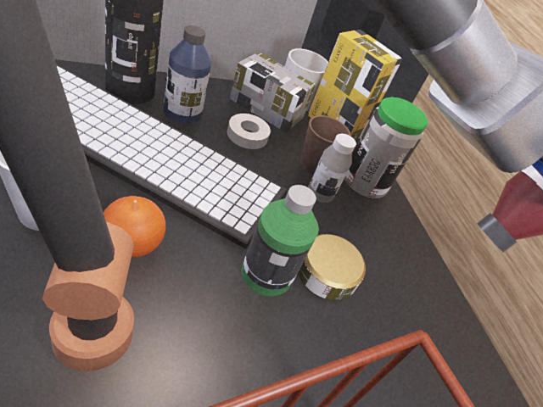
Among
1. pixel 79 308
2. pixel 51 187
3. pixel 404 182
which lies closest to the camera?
pixel 51 187

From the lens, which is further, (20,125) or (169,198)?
(169,198)

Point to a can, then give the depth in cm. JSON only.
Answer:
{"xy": [333, 268], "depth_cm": 54.1}

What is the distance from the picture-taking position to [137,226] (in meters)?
0.48

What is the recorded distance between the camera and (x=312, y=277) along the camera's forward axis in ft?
1.75

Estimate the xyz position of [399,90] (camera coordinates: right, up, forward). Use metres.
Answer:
(0.818, 0.725, 2.756)

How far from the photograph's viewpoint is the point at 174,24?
1046mm

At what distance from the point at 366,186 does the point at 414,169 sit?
376 mm

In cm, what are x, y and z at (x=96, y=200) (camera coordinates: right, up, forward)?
(-12.0, 0.2, 31.0)

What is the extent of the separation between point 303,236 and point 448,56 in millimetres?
271

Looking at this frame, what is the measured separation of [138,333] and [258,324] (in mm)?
128

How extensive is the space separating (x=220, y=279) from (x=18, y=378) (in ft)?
0.71

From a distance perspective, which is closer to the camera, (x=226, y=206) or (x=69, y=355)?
(x=69, y=355)

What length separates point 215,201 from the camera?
0.59 m

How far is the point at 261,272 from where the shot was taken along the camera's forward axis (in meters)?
0.50

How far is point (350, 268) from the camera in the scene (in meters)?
0.55

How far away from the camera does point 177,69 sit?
650 millimetres

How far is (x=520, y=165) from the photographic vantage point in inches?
9.81

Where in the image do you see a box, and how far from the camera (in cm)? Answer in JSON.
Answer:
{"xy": [355, 80], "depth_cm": 72.8}
